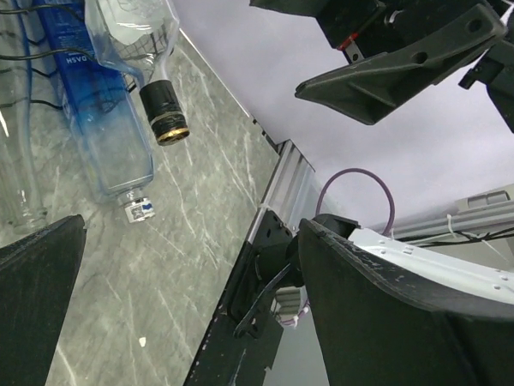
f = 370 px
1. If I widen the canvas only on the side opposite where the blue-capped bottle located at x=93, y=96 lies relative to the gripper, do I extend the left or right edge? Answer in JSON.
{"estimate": "right"}
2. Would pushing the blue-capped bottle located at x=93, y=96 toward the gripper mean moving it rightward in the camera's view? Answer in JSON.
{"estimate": "yes"}
